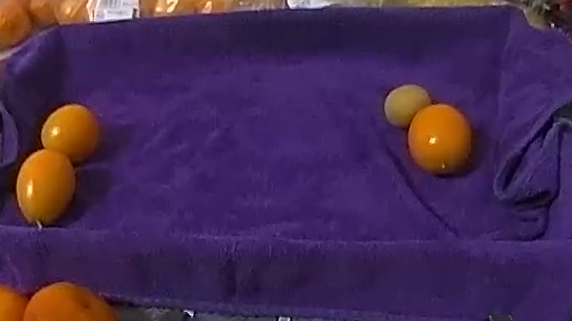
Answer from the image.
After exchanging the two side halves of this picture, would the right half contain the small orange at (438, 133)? no
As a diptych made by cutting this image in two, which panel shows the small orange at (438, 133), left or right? right
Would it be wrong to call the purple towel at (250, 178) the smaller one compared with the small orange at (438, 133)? yes
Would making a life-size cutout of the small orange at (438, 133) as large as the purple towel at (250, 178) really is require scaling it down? no
